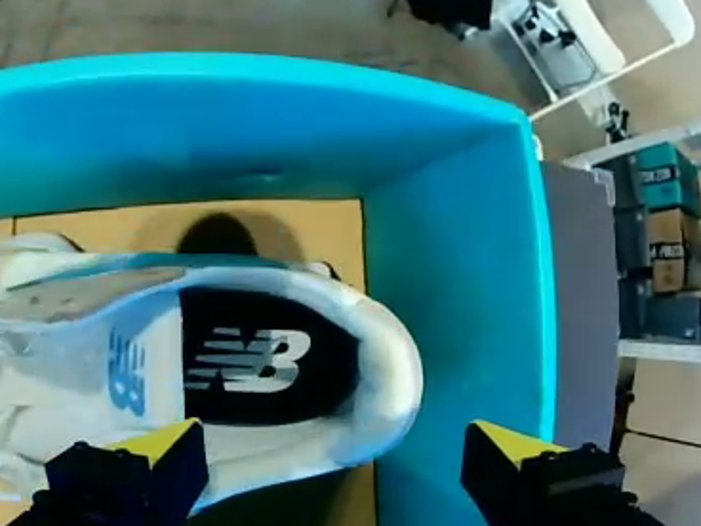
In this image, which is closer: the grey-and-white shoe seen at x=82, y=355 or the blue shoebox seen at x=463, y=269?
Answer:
Pretty sure it's the grey-and-white shoe.
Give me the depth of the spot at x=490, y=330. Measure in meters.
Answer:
That's 0.149 m.
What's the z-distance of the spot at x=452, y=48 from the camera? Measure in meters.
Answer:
Looks like 1.312 m.
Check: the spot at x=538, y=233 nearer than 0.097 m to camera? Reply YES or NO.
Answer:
NO
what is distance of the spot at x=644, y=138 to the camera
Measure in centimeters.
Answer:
114.0 cm or so.
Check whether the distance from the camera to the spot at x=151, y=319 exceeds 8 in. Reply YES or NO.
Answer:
NO
